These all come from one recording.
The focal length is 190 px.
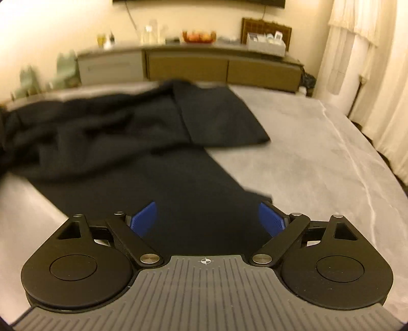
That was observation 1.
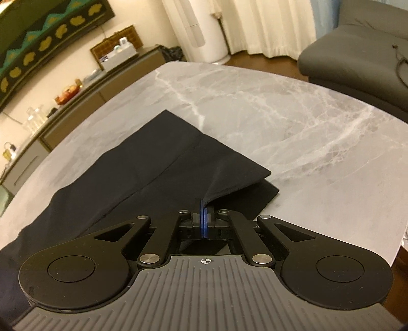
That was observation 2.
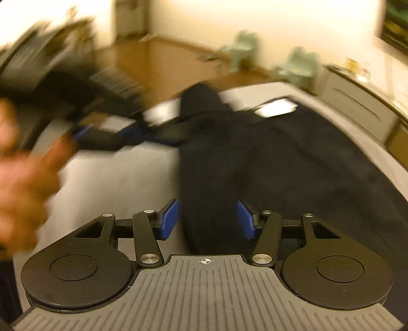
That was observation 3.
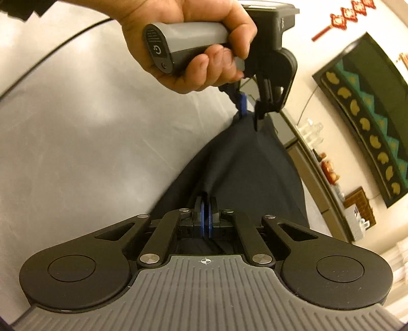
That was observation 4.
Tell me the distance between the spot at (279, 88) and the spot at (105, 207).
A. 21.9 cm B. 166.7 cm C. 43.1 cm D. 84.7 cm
A
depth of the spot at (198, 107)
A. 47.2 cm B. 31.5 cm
B
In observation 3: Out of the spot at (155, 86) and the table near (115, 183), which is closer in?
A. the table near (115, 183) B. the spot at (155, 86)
A
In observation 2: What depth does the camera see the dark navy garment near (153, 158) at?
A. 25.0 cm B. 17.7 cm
A
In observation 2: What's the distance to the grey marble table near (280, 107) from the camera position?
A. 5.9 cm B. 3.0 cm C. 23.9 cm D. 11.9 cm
C
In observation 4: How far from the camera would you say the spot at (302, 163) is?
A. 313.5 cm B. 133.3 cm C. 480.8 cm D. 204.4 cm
B
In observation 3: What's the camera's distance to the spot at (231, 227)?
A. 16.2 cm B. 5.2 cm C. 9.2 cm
A
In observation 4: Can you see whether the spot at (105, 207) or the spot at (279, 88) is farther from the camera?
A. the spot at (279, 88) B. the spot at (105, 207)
A
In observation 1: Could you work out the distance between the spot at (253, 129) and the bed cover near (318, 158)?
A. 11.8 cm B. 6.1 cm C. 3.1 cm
A
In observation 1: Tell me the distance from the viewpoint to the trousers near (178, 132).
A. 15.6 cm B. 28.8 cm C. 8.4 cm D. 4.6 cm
B
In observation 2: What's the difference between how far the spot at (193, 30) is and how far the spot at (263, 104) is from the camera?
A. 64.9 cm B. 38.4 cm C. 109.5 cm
C
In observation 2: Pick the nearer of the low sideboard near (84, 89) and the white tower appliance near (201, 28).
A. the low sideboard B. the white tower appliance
A
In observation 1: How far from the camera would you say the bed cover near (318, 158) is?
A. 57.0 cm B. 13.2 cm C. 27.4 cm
C
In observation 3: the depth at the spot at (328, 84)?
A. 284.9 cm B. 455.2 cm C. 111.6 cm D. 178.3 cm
C
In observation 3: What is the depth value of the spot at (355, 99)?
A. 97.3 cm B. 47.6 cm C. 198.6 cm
A
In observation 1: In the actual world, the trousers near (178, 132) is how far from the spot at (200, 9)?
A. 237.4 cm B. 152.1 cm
B
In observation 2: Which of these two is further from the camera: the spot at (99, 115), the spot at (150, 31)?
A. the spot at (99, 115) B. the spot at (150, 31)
B
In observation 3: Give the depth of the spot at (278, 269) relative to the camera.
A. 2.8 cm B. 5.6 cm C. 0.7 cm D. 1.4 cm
B
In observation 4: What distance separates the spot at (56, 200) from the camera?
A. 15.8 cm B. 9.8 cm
B
